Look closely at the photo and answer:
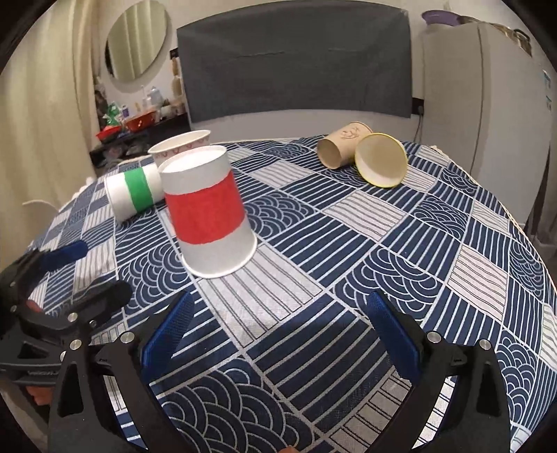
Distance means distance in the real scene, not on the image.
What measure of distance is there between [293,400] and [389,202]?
0.233 m

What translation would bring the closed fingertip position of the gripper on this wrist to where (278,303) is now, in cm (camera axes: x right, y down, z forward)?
(-0.1, 1.4, 1.8)

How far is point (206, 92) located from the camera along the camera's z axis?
902 millimetres

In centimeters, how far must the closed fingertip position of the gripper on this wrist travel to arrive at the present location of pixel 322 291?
4.0

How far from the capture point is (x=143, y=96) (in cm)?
90.3

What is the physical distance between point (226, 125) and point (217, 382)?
3.753ft

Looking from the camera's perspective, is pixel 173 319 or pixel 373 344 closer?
pixel 173 319

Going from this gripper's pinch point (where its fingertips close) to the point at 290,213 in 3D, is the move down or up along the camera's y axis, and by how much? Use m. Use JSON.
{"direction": "up", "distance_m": 0.057}

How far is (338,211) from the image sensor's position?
8.97 inches

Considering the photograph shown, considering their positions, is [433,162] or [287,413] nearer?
[287,413]

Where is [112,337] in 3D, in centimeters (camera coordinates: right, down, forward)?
(-13.6, 8.7, 12.0)

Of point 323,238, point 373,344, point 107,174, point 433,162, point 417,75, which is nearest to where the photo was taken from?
point 373,344

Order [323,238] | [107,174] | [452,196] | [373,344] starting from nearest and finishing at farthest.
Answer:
[373,344]
[323,238]
[452,196]
[107,174]

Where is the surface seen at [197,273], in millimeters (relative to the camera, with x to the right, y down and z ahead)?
(-69, 35, 172)

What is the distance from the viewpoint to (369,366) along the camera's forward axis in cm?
10.3

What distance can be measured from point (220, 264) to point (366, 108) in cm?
101.0

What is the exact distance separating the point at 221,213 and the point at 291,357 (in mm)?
107

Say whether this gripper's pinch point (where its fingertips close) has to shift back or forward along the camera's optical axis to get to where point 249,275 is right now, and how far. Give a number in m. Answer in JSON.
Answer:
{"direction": "forward", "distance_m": 0.041}

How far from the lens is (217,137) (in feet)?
3.493

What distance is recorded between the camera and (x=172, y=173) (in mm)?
124

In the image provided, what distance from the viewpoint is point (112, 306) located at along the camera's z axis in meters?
0.097

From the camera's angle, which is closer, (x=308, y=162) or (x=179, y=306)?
(x=179, y=306)

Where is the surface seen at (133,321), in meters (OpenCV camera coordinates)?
(-0.119, 0.074, 0.135)

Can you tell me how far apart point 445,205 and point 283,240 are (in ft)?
0.741

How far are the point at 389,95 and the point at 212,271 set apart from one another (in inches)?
41.93

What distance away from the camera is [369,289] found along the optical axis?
0.148 metres

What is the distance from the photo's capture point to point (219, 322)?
13.8cm
